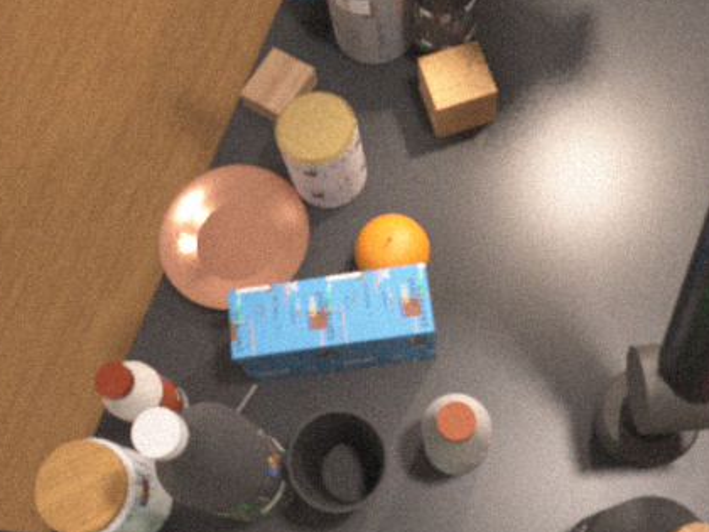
<question>From where the camera stands, is the bottle at (216, 461) or pixel (181, 296) closer? Reply in plain English.</question>
<answer>The bottle at (216, 461), I think.</answer>
<question>Which is more close to camera, pixel (146, 56) or the box at (333, 323)? Reply in plain English.</question>
<answer>The closer one is the box at (333, 323).</answer>
<question>Between the can at (321, 149) and the box at (333, 323), how far is it? Reply in plain English.</question>
<answer>Looks like 15.9 centimeters.</answer>
<question>When you look at this photo, can you tell me which of the two, pixel (132, 294) or the can at (321, 149), is positioned farther away from the camera that took it? Reply in plain English.</question>
<answer>Pixel (132, 294) is the more distant one.</answer>
<question>Does pixel (24, 521) sit beyond the 300 centimeters mark from the camera?</question>
<answer>No</answer>
